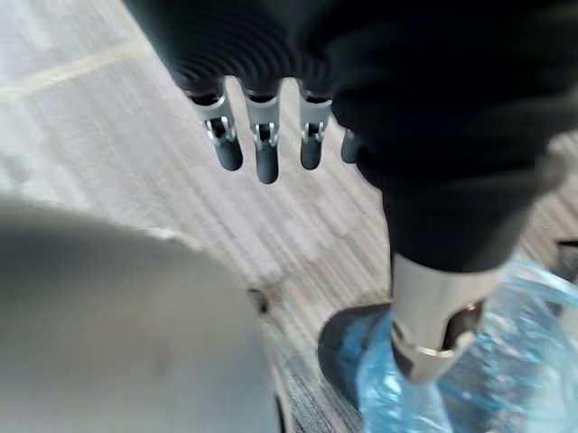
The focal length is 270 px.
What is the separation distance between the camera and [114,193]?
0.542m

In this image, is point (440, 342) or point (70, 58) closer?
point (440, 342)

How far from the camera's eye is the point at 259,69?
74 millimetres

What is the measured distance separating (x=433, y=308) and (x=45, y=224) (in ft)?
0.501

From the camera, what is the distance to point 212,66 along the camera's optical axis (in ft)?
0.257

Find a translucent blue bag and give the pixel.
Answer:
(506, 362)

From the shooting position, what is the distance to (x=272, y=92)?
11.6 cm

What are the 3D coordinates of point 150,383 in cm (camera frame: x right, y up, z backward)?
(-7.2, -7.8, -13.3)

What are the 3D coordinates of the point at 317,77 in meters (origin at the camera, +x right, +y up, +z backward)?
(0.005, 0.037, -0.069)

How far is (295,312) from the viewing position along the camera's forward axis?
1.852 feet

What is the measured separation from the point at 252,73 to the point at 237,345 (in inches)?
4.88

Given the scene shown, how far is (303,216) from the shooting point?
0.631m

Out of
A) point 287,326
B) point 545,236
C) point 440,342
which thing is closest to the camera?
point 440,342

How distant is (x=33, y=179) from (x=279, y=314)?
538mm

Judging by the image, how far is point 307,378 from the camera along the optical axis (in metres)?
0.536

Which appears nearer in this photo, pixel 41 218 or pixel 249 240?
pixel 41 218

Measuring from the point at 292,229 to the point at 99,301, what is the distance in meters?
0.498

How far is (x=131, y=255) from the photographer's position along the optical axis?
14.7cm
